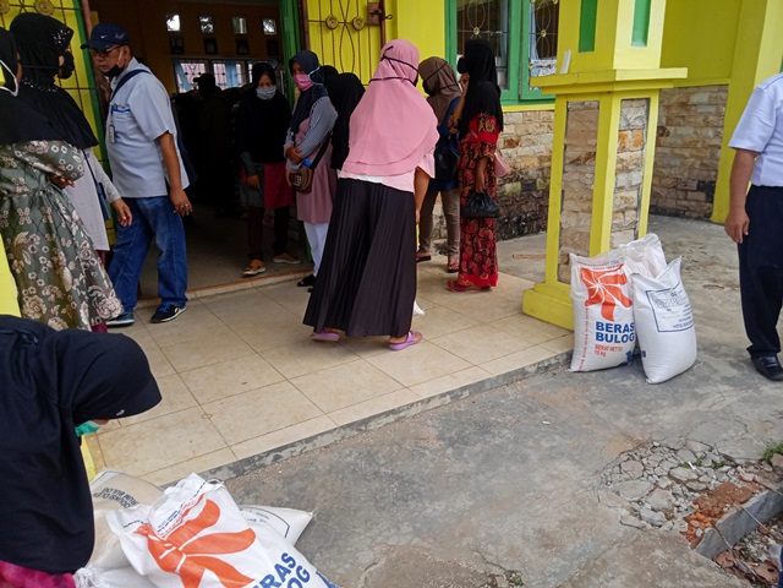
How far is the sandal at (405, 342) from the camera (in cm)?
311.4
